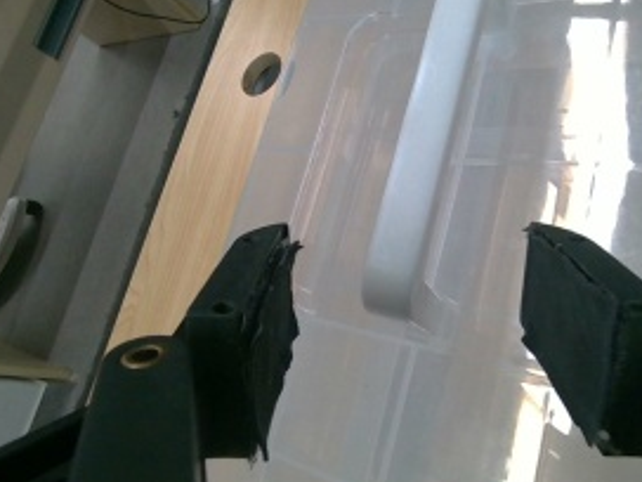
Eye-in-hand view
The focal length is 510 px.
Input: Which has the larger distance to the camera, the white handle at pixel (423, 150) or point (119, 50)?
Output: point (119, 50)
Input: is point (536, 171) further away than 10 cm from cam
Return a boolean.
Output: True
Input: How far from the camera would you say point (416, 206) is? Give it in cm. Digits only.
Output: 11.8
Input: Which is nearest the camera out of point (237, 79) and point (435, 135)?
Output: point (435, 135)
